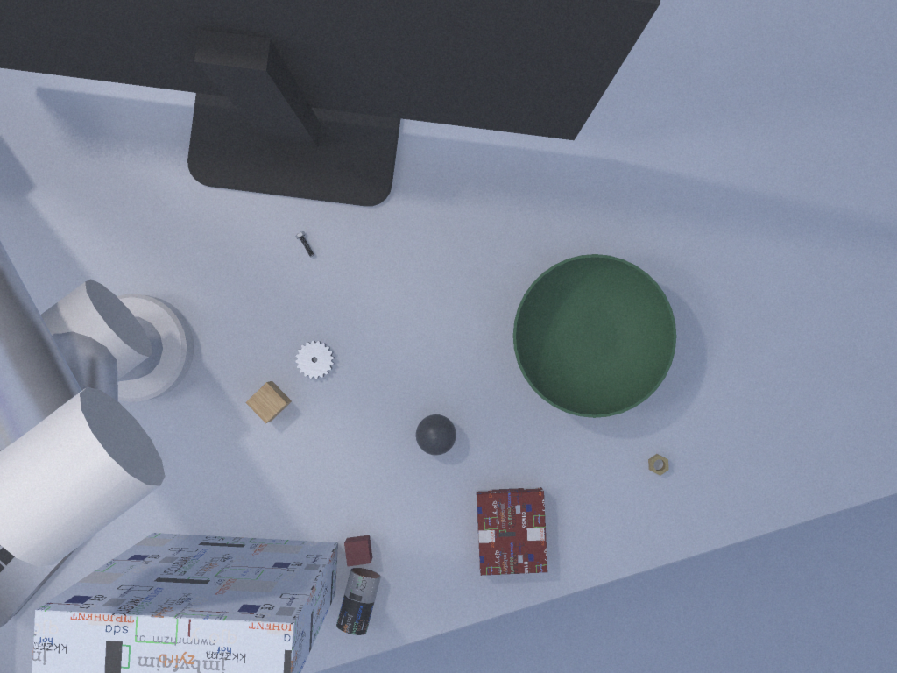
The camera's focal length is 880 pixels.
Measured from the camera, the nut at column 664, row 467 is 944 mm away.
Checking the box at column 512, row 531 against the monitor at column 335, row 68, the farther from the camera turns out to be the box.
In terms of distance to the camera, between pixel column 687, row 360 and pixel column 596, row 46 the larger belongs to pixel column 687, row 360.
